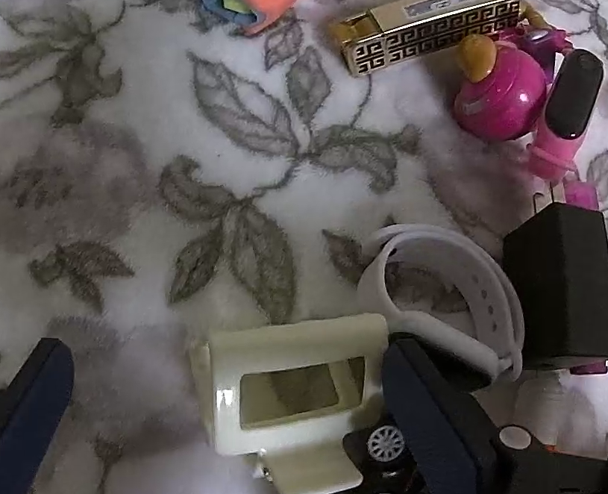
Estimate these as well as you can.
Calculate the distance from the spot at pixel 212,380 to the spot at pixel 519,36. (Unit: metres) 0.181
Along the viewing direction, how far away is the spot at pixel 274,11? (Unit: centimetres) 16.7
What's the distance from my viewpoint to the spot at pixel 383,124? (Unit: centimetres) 17.2
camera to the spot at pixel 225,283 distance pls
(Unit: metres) 0.147
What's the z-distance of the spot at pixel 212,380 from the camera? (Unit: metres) 0.111
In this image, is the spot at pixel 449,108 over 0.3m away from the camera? no
